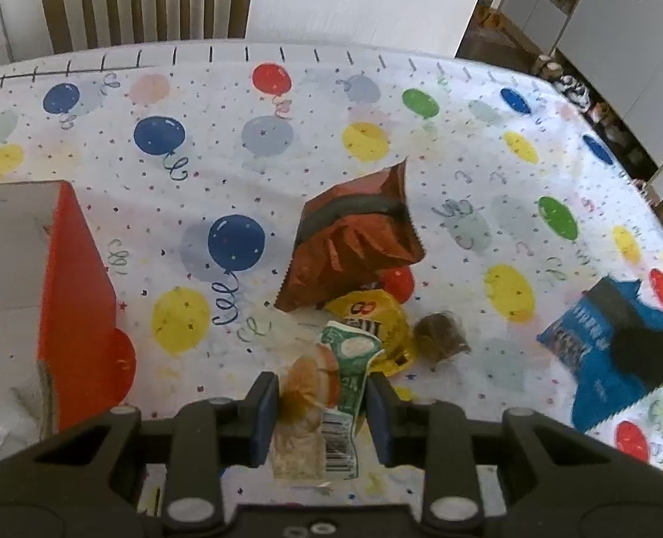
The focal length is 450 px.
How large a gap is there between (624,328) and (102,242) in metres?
0.300

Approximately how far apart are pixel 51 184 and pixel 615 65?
7.834ft

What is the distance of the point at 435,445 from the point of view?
0.265 ft

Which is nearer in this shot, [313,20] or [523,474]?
[523,474]

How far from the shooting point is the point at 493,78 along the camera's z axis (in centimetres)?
49.7

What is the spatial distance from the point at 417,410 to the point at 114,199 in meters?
0.272

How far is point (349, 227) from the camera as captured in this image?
24.2 centimetres

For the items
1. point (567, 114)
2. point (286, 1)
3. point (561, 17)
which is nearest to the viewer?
point (567, 114)

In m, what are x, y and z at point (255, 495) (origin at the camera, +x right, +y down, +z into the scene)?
(-0.039, 0.117, 0.208)

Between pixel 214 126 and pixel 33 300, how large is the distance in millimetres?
204

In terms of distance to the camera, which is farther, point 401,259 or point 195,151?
point 195,151

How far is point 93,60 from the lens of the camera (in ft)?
1.230

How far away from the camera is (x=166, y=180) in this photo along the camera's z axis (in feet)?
1.019

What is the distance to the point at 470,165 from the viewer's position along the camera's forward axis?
0.387m

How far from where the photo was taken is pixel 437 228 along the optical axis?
335mm

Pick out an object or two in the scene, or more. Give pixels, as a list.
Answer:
- green snack pack (331, 416)

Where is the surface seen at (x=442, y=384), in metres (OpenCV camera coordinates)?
(0.069, 0.071, 0.264)

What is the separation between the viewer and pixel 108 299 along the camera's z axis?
9.09 inches
